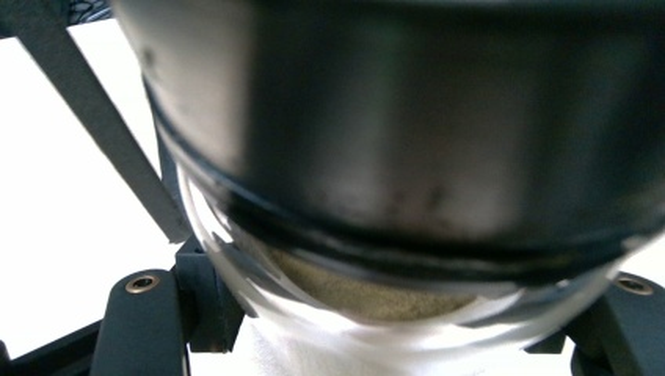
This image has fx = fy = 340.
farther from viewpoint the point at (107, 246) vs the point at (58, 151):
the point at (58, 151)
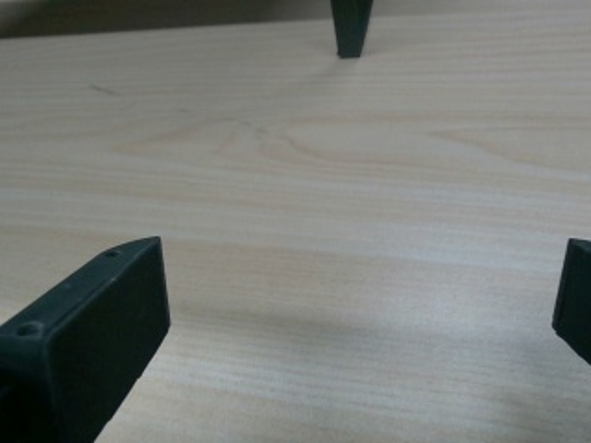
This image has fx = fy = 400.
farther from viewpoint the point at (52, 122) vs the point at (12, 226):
the point at (52, 122)
